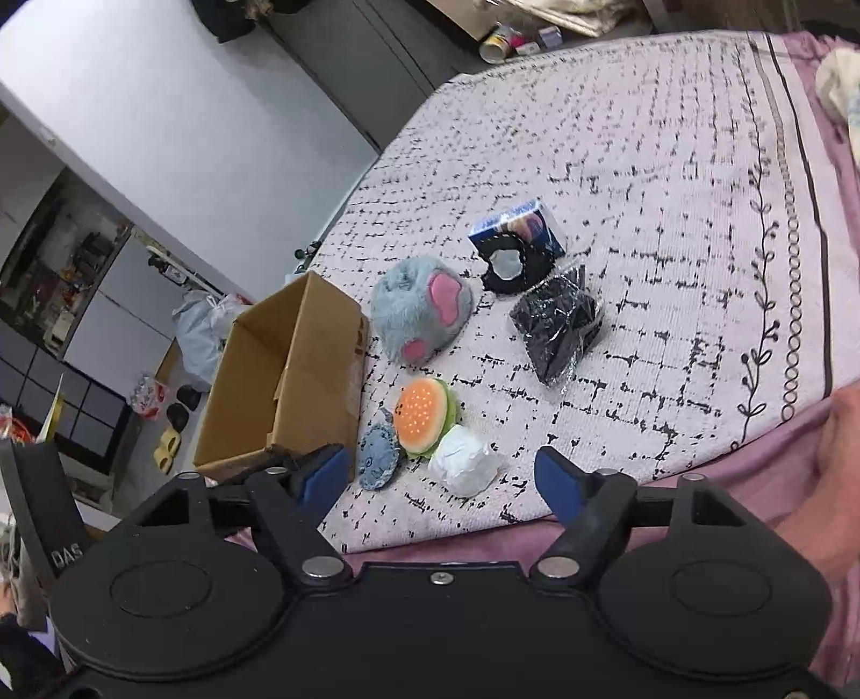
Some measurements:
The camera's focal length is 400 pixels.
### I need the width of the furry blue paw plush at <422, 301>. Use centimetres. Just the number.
8.9

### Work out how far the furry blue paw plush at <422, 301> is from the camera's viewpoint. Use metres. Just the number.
0.325

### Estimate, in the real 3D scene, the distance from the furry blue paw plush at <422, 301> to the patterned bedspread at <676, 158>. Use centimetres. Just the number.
26.7

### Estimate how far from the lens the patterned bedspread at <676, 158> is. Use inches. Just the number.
11.3

